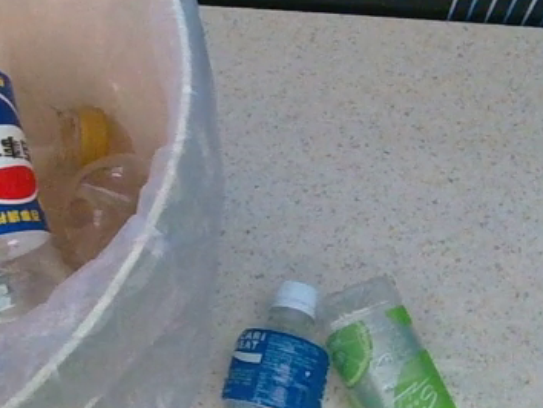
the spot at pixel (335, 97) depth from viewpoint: 548 mm
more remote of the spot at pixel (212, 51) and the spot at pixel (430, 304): The spot at pixel (212, 51)
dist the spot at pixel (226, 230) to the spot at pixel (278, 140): 97 mm
